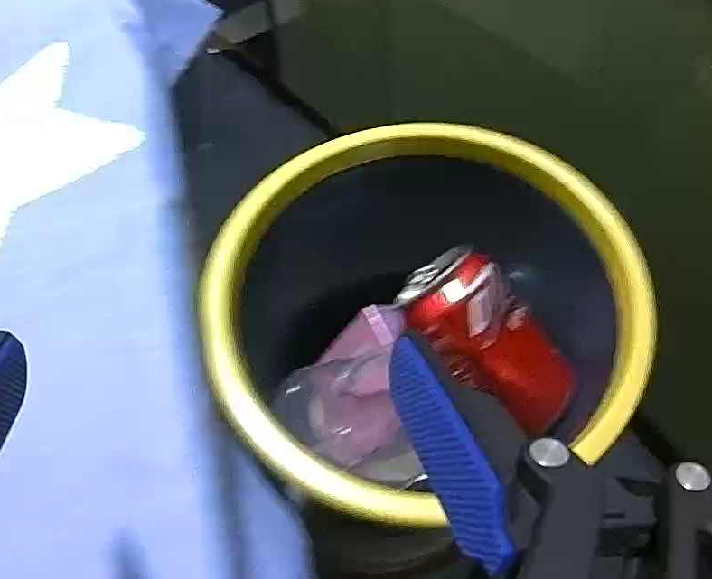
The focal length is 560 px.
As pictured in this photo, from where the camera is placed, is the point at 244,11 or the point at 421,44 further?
the point at 244,11

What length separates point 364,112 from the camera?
111.1cm

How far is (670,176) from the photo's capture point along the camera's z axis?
594 millimetres

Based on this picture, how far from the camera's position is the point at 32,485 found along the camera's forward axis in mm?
170

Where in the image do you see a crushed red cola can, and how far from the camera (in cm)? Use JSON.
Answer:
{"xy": [493, 336], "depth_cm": 29.7}

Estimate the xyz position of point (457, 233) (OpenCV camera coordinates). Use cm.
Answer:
(7.0, -3.6, 37.6)

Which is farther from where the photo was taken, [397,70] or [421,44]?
[397,70]

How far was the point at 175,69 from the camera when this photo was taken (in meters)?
0.445

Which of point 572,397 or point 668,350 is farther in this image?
point 668,350

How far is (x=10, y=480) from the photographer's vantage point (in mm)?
170

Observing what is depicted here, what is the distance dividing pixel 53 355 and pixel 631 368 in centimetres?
26.1

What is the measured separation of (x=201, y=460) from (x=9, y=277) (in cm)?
13.1

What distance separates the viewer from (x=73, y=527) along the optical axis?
0.164m

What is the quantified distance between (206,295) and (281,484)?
10.0 centimetres

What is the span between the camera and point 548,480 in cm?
7.9

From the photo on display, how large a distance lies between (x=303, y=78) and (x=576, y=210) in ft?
3.446

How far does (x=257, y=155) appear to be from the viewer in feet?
4.228

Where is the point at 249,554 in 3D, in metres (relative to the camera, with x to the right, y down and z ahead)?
(-0.031, 0.094, 0.179)
